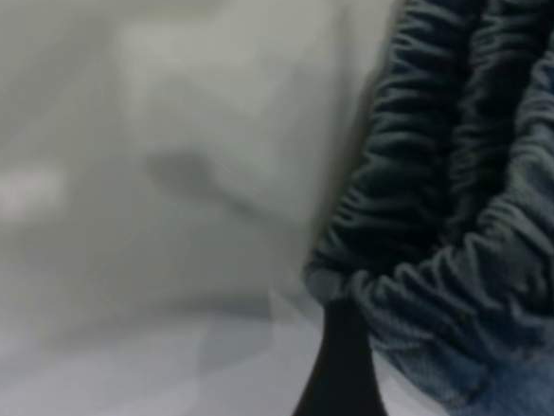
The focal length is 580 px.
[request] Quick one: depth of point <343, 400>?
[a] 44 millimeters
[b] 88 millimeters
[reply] b
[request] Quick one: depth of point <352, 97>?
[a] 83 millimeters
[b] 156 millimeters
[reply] b
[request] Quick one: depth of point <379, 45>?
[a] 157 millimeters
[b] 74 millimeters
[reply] a
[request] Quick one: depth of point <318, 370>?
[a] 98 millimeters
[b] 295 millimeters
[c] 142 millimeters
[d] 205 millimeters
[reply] a
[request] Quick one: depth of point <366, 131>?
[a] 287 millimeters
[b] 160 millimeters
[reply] b
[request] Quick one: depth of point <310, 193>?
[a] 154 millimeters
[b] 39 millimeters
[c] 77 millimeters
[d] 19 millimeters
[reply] a
